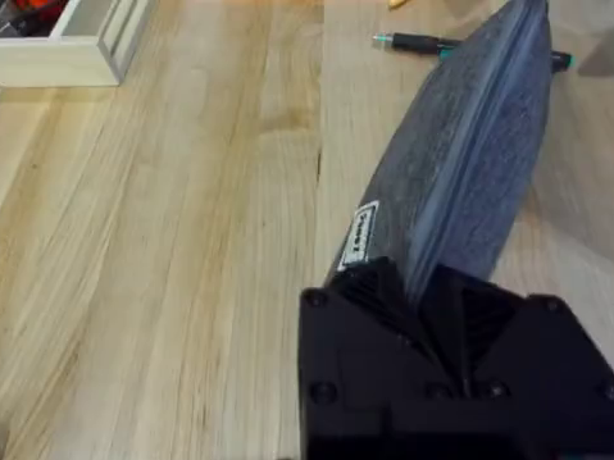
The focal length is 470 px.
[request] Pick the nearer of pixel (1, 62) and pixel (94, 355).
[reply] pixel (94, 355)
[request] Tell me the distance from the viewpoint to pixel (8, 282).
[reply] approx. 295 millimeters
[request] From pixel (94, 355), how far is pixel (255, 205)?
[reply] approx. 133 millimeters
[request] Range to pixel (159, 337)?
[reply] approx. 268 millimeters
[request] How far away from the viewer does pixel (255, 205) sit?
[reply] approx. 309 millimeters
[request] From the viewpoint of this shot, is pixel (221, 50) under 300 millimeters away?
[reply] no
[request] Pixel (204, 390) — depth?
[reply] approx. 250 millimeters
